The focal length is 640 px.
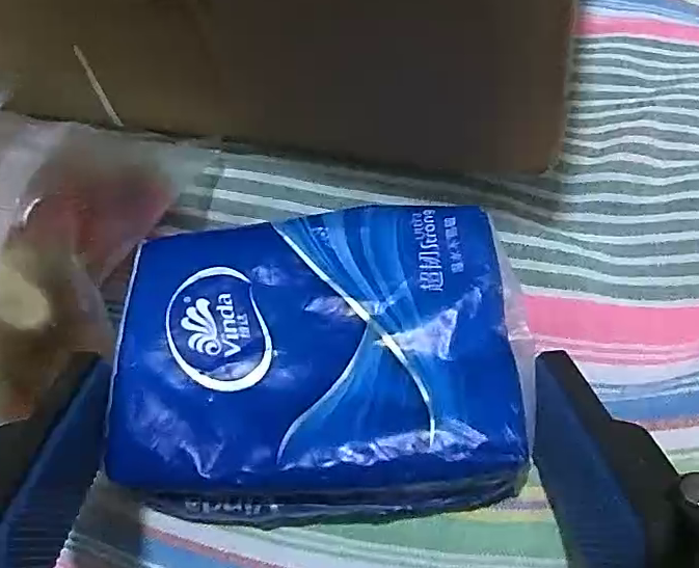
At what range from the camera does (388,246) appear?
0.119m

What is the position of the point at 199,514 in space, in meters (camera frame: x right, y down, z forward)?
(-0.027, 0.043, 0.110)

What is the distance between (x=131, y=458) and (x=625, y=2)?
0.183m

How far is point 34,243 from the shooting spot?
0.365ft

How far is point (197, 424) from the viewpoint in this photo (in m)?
0.106

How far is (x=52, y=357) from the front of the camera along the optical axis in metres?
0.116

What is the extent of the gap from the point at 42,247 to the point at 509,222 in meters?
0.098

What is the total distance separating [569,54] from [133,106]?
105 mm

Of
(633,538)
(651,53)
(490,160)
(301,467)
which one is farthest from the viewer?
(651,53)

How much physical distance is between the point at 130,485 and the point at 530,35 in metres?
0.105

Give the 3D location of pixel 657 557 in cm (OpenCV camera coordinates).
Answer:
(3.9, 3.6, 6.9)

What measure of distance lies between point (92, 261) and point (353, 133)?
0.200ft

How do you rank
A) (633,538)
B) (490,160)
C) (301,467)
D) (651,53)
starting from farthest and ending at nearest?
1. (651,53)
2. (490,160)
3. (301,467)
4. (633,538)

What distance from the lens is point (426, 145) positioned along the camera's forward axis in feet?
0.431

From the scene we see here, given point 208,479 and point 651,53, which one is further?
point 651,53

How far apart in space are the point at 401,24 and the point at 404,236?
3.9cm

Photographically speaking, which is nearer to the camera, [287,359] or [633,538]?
[633,538]

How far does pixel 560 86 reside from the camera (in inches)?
4.34

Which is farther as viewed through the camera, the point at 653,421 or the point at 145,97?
the point at 145,97

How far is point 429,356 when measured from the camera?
109 millimetres

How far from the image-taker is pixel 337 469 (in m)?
0.101

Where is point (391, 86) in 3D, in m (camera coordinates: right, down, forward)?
(0.008, -0.038, 0.119)

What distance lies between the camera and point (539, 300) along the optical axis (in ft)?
0.424
